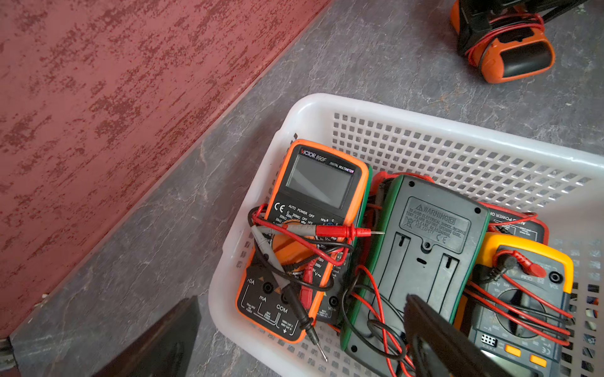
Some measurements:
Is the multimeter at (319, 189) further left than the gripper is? no
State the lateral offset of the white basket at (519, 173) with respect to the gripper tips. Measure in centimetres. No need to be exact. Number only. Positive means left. -23
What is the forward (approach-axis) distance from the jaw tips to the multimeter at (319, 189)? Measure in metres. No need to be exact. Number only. 0.11
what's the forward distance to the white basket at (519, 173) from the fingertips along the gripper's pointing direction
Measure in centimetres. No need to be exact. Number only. 14
